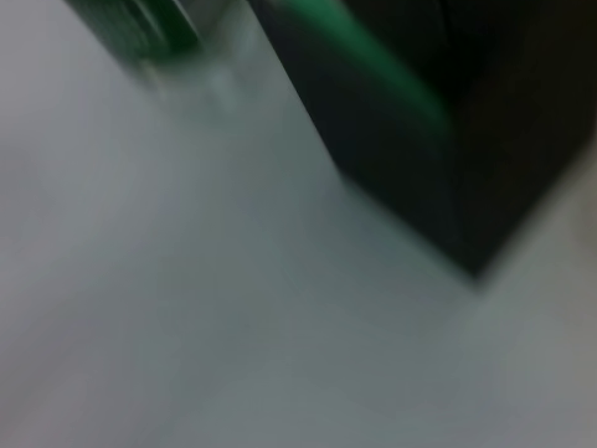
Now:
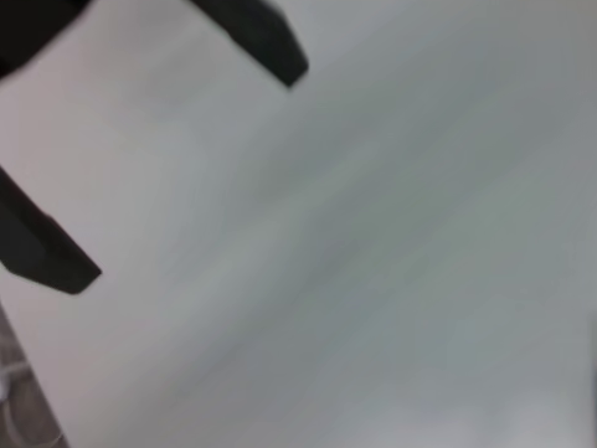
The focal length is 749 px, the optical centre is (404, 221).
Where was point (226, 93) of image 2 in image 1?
out of view
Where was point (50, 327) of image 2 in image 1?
out of view
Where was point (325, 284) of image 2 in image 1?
out of view
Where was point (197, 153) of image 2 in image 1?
out of view
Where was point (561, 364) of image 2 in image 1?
out of view
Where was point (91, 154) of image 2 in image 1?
out of view
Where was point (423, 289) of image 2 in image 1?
out of view
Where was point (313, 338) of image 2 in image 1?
out of view
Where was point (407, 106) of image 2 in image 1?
[127, 345]
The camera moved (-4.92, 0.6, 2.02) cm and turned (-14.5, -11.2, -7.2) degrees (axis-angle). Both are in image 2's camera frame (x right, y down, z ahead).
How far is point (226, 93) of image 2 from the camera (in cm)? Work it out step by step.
Match in image 1: out of view, so can't triangulate
Estimated depth ≈ 31.5 cm
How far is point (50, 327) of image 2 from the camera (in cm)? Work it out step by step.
Match in image 1: out of view, so can't triangulate
Estimated depth ≈ 31.0 cm
